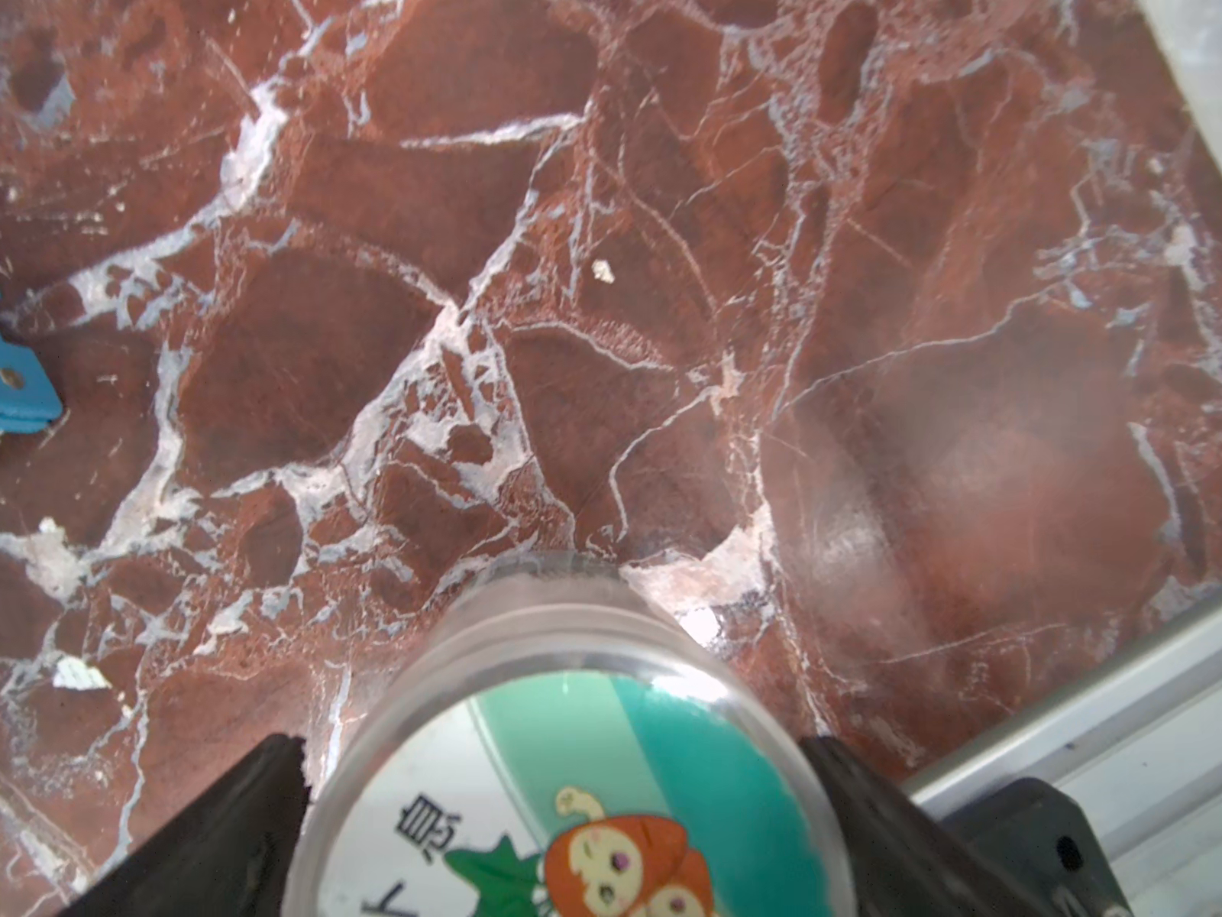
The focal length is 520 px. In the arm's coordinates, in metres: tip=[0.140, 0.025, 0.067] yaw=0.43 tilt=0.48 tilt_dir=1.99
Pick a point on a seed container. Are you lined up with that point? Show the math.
Seed container: pixel (568, 794)
Going straight down, the gripper lands at: (550, 756)
Gap right in the picture ≈ 0.002 m
Gap up in the picture ≈ 0.010 m, ignoring height (the point only appears below the landing spot because of the viewpoint)
Picture right, in the arm's axes = (cos(yaw), sin(yaw)) = (cos(0.43), sin(0.43)) = (0.909, 0.417)
Picture up, in the arm's axes = (-sin(yaw), cos(yaw)) = (-0.417, 0.909)
Move = gap right × picture right + gap up × picture up = 0.002 × (0.909, 0.417) + 0.010 × (-0.417, 0.909) = (-0.002, 0.010) m
New position = tip + move = (0.140, 0.025) + (-0.002, 0.010) = (0.138, 0.035) m
Length of the move = √((-0.002)² + 0.010²) = 0.010 m
Lined up (within 0.02 m)? 0.010 < 0.02, so yes
